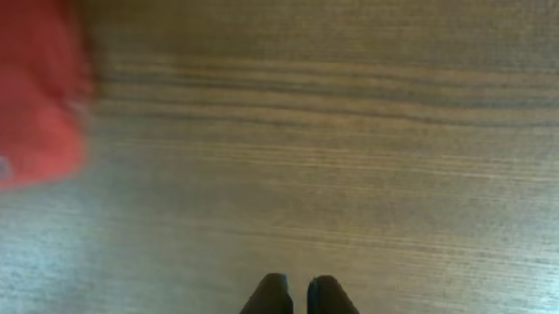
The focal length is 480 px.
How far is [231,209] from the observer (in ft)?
0.953

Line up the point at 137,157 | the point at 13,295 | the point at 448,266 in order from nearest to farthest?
the point at 448,266 → the point at 137,157 → the point at 13,295

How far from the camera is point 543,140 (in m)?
0.235

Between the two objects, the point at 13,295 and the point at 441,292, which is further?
the point at 13,295

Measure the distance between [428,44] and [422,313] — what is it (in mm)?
151

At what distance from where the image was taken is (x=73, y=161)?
314mm

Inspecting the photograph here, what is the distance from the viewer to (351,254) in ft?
0.903

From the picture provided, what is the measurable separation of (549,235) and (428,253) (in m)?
0.063

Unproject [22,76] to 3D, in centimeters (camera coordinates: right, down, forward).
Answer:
(-16.0, -5.0, 29.8)

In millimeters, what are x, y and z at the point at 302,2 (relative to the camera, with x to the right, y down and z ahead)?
(13, -84, 254)

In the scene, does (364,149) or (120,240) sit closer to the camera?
(364,149)

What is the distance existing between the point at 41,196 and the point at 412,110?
0.250 m

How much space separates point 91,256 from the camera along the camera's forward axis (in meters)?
0.326

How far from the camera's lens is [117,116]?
29.9 cm

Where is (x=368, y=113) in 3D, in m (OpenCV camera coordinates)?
(0.049, -0.024, 0.256)

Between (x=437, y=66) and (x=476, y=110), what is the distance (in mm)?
31

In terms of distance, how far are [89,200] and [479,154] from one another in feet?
0.797

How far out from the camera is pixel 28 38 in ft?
0.969

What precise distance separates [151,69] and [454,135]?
0.179 m

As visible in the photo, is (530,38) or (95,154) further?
(95,154)

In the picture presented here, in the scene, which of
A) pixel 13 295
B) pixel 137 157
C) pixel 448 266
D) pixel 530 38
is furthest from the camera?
pixel 13 295

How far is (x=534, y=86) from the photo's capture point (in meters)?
0.231

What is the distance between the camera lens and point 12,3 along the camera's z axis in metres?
0.293
